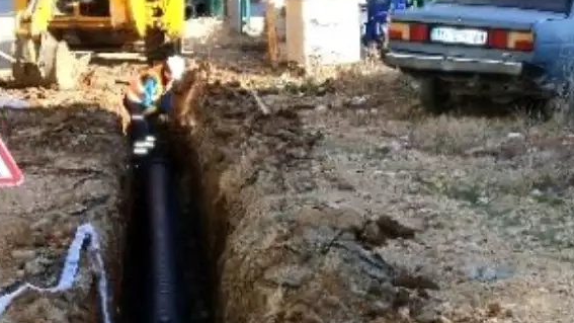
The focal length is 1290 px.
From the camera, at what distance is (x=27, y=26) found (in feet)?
46.5

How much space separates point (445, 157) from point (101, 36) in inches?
282

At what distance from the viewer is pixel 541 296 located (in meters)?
6.66

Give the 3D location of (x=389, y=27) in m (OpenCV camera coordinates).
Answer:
(1.00, -1.30, 12.48)

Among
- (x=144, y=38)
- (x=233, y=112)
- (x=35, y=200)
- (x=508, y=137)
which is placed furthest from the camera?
(x=144, y=38)

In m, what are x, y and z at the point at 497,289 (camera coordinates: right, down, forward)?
(1.11, 0.67, 6.80)

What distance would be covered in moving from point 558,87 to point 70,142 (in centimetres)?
450

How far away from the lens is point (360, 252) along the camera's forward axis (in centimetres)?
739

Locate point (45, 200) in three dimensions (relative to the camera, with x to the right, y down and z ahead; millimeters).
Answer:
(-1756, 285, 9358)

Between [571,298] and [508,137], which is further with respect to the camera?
[508,137]

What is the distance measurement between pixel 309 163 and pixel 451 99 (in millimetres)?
2714

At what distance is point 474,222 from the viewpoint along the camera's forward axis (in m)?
8.35

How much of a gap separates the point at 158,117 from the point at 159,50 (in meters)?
2.73

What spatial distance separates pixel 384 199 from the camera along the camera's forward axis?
9.05 meters

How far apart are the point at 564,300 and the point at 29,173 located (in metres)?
5.11

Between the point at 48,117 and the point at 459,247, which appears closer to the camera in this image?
the point at 459,247

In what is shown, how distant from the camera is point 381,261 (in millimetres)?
7242

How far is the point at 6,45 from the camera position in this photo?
23.0 m

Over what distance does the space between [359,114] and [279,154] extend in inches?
99.5

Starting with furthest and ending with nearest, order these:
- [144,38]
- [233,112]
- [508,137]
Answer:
[144,38], [233,112], [508,137]

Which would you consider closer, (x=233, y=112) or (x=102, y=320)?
(x=102, y=320)

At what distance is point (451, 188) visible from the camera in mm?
9362

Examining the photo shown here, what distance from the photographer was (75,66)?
1586 cm
